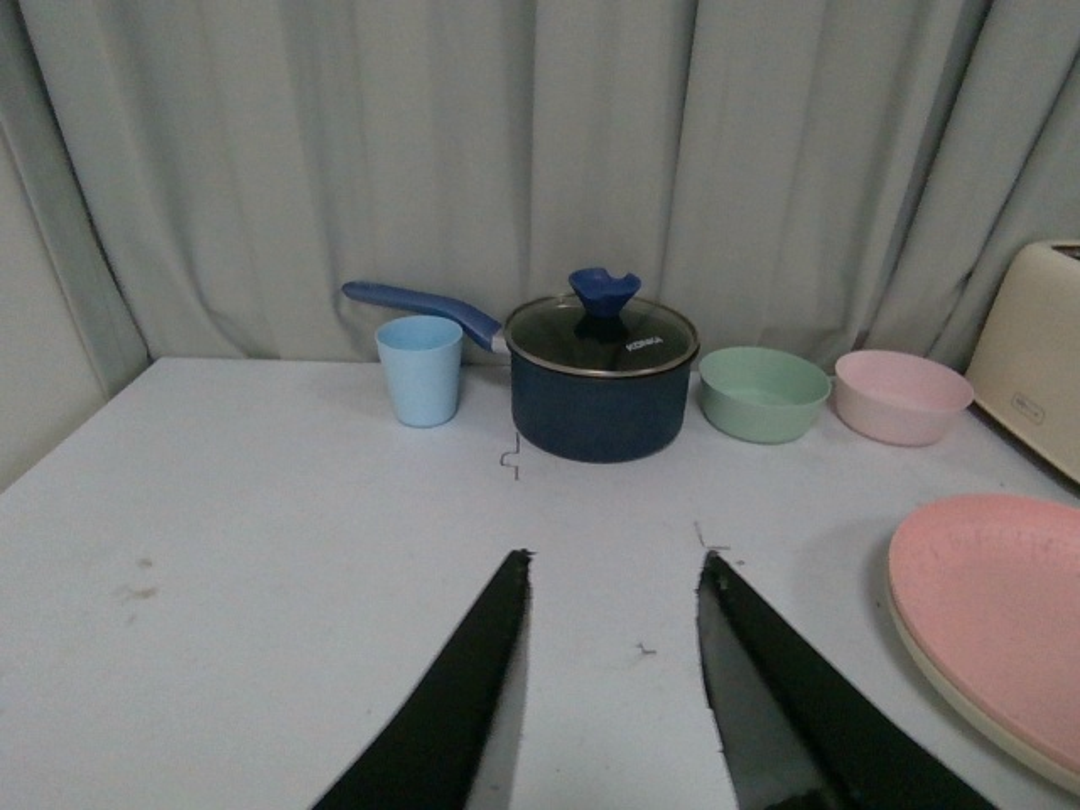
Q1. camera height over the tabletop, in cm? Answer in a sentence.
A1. The camera is 33.8 cm above the tabletop.

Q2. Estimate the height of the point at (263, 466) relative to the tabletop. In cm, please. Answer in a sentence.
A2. The point at (263, 466) is 0.0 cm above the tabletop.

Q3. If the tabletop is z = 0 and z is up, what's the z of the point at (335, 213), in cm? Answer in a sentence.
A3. Measured up from the tabletop, the point at (335, 213) is at 17.0 cm.

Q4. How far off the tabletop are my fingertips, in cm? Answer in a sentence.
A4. The tool tip's height over the tabletop is 26.7 cm.

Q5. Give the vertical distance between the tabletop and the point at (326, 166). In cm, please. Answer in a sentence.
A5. The point at (326, 166) is 21.3 cm above the tabletop.

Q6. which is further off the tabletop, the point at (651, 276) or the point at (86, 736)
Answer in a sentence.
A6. Of the point at (651, 276) and the point at (86, 736), the point at (651, 276) is higher.

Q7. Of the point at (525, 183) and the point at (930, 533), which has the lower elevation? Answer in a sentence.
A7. Of the point at (525, 183) and the point at (930, 533), the point at (930, 533) is lower.

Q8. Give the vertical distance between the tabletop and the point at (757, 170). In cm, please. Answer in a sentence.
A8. The point at (757, 170) is 22.0 cm above the tabletop.

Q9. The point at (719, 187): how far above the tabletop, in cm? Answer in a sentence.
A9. Relative to the tabletop, the height of the point at (719, 187) is 20.4 cm.

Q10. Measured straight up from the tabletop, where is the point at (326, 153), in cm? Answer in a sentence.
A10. The point at (326, 153) is 22.4 cm above the tabletop.

